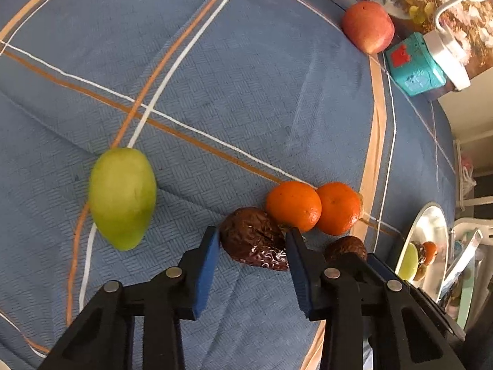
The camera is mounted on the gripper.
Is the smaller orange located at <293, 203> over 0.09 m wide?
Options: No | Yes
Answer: No
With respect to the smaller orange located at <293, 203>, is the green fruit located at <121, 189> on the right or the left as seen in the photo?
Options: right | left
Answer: left
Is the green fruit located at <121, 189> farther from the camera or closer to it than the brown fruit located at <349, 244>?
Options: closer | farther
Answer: closer
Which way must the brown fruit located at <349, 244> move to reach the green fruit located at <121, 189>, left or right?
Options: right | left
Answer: left
